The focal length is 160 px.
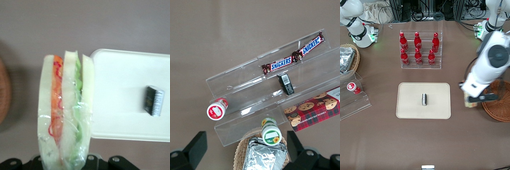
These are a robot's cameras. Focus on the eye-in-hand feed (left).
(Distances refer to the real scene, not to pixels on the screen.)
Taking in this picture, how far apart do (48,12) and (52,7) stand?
0.053 ft

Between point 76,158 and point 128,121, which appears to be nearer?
point 76,158

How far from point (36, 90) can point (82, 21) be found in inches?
8.95

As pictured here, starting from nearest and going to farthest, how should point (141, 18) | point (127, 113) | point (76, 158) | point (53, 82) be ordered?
point (76, 158), point (53, 82), point (141, 18), point (127, 113)

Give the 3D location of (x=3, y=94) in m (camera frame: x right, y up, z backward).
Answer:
(-0.206, -0.025, -0.392)

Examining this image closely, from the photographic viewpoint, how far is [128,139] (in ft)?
1.574

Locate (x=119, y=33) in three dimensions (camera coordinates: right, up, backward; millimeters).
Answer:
(92, 140, -414)

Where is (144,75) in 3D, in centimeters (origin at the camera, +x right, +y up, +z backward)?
(16.8, 2.8, -43.7)

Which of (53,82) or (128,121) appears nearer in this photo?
(53,82)

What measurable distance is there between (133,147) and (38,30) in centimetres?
44.8

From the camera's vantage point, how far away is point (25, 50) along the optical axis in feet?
1.383

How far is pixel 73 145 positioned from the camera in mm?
107

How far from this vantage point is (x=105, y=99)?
0.450 meters

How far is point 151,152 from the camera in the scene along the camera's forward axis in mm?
490

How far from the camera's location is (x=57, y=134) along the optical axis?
10.8 centimetres

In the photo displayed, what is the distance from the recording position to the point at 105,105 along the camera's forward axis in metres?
0.453

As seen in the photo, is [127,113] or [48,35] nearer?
[48,35]

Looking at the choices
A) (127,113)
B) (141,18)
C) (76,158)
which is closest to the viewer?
(76,158)

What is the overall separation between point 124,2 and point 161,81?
0.241 m

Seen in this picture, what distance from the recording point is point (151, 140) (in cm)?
48.0

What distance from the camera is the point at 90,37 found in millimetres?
416

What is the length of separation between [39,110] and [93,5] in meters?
0.367

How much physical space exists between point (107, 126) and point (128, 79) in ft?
0.503
